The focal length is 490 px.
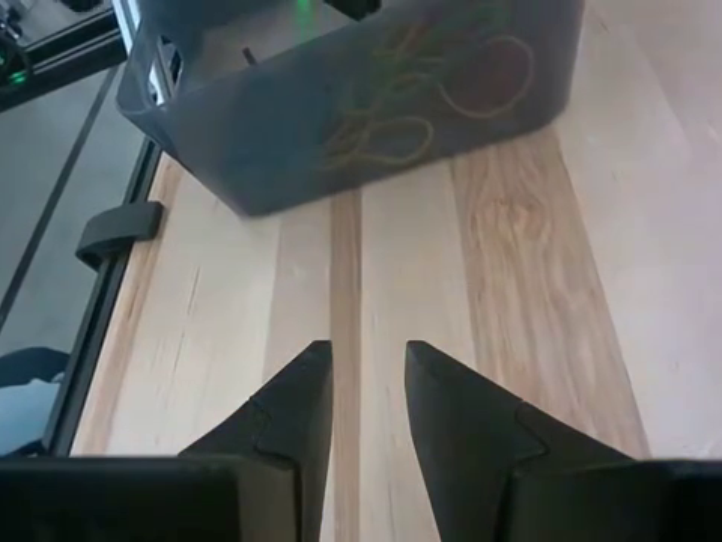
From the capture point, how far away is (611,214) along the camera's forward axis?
194mm

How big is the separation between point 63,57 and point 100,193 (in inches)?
59.99

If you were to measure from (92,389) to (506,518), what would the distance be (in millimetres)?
228

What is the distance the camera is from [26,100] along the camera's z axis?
453 millimetres

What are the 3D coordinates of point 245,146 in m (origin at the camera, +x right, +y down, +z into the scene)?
(-0.051, -0.055, 0.213)

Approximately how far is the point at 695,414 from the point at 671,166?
0.10 metres

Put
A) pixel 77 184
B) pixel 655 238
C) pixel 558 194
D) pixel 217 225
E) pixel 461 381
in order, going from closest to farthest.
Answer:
pixel 461 381 → pixel 655 238 → pixel 558 194 → pixel 217 225 → pixel 77 184

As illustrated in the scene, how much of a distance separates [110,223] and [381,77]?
0.19 metres

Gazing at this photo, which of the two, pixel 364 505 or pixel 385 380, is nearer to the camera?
pixel 364 505

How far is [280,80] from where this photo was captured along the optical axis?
19.0cm

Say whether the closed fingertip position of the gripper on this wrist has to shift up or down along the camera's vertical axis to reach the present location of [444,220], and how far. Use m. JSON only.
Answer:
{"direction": "up", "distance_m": 0.041}

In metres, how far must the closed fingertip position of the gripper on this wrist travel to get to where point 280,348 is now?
0.11

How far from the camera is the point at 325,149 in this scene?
0.734 feet

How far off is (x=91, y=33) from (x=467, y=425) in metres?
0.52

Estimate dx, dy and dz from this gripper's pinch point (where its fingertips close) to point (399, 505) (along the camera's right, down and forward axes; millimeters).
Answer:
(10, 58, 52)

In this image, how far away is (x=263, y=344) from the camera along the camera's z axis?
0.21 meters

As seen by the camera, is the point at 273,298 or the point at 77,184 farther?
the point at 77,184

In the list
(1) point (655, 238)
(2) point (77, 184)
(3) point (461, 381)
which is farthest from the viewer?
(2) point (77, 184)

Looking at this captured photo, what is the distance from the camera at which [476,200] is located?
0.712ft

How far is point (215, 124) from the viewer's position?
20.0cm

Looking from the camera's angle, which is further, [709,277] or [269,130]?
[269,130]

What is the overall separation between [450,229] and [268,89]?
9.5 centimetres

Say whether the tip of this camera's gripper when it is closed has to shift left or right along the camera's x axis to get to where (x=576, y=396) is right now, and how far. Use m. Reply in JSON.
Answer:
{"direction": "right", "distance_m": 0.067}

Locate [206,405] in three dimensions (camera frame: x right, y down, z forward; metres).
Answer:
(-0.067, 0.058, 0.205)

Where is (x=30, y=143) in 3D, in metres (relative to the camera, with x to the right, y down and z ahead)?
(-1.574, -0.607, 2.202)

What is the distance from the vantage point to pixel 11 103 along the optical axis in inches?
17.71

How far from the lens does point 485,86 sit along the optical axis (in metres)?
0.20
